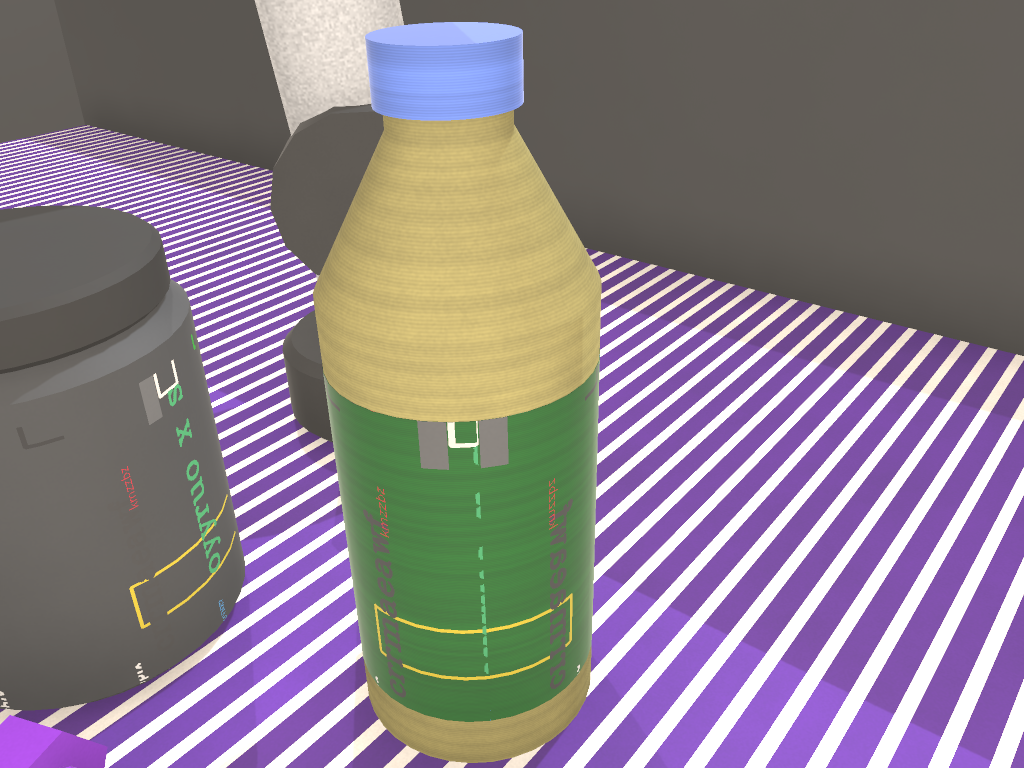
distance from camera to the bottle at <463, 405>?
About 7.0 inches from the camera.
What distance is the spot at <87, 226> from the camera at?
I'd estimate 9.4 inches.
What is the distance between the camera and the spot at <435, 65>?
6.4 inches.
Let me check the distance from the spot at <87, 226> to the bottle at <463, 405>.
Roughly 5.1 inches.
